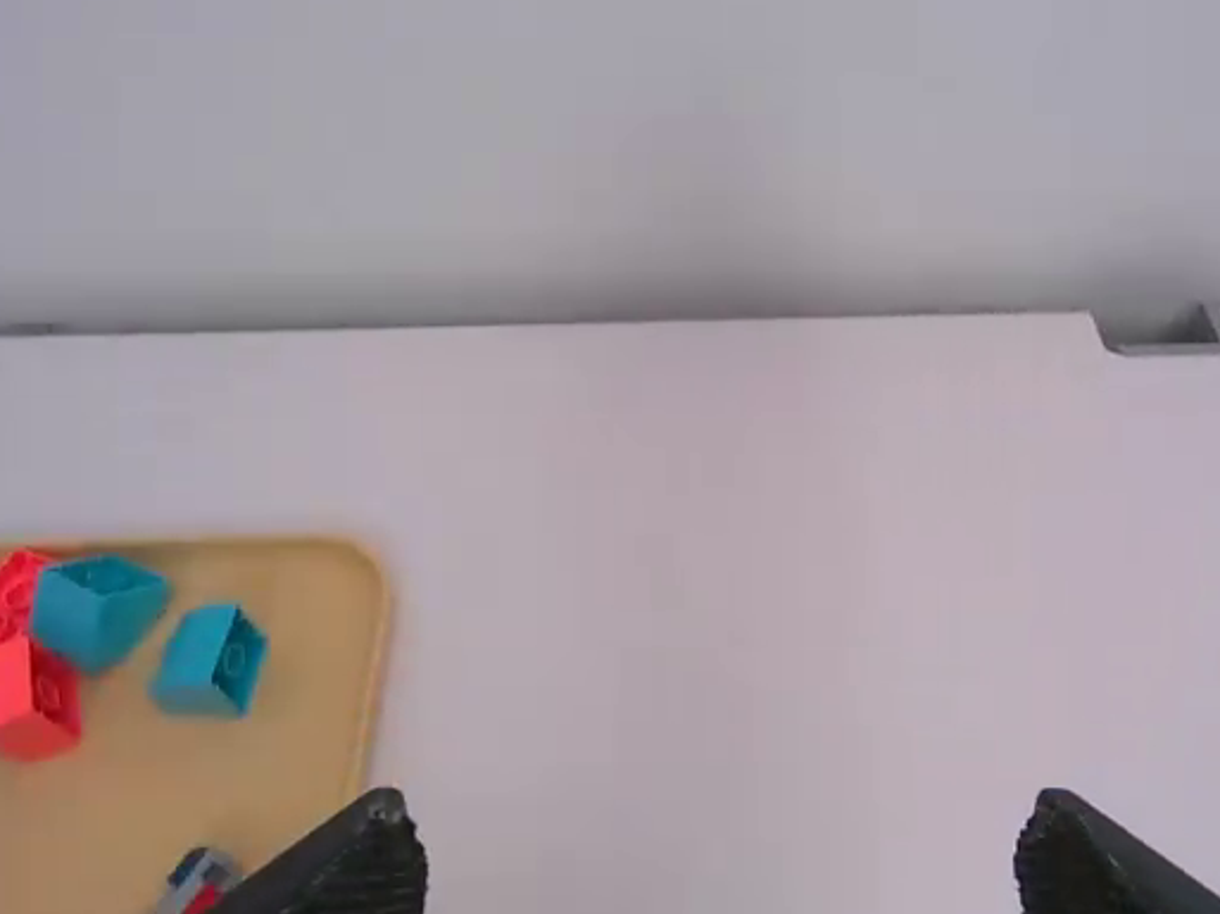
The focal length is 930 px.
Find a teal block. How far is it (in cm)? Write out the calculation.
Position in the image: (101, 603)
Edge pixels: (63, 656), (122, 559)
Size in the image = sqrt((122 - 63)^2 + (656 - 559)^2) = 114 px
Actual size: about 4.2 cm
Distance = focal length * actual size / size in the image = 930 * 4.2 / 114 = 34.3 cm
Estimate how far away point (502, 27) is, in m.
0.360
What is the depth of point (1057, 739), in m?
0.341
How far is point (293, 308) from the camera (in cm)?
47.3
